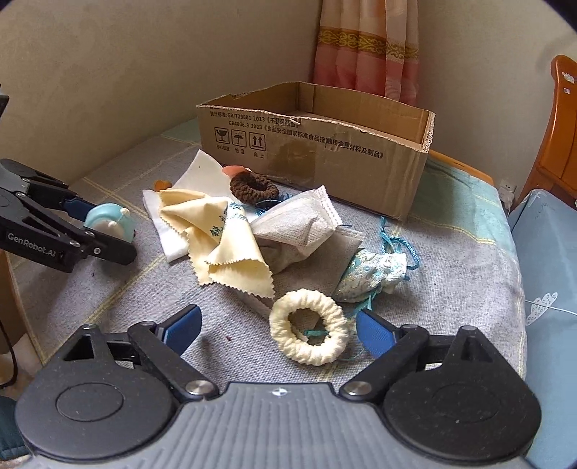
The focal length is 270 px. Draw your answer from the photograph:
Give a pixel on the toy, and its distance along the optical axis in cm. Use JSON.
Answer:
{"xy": [108, 220], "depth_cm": 17.5}

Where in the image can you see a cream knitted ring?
(335, 310)

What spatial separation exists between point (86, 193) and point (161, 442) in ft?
1.179

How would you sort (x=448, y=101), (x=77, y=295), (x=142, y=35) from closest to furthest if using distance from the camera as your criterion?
(x=77, y=295) < (x=142, y=35) < (x=448, y=101)

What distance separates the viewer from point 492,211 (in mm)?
276

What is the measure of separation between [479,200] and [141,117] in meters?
0.552

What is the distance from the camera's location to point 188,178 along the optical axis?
268 millimetres

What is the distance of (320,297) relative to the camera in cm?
14.9

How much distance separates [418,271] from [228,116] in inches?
9.55

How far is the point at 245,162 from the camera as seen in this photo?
11.54 inches

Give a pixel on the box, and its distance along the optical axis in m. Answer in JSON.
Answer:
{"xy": [324, 144], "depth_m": 0.231}

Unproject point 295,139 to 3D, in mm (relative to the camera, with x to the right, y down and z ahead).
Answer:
(15, -103, 244)

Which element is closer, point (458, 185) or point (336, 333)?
point (336, 333)

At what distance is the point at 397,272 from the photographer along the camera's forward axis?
6.39 inches

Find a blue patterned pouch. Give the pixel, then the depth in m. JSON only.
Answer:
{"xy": [371, 274], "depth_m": 0.170}

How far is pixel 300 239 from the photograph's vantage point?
152 millimetres

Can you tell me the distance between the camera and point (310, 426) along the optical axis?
0.045 m

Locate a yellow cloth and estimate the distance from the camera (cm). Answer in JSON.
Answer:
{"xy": [223, 245], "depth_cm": 16.5}

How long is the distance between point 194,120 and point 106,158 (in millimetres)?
188

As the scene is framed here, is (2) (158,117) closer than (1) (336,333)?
No

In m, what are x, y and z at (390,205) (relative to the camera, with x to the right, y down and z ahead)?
(0.104, -0.039, 0.235)

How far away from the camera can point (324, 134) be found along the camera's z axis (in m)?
0.224
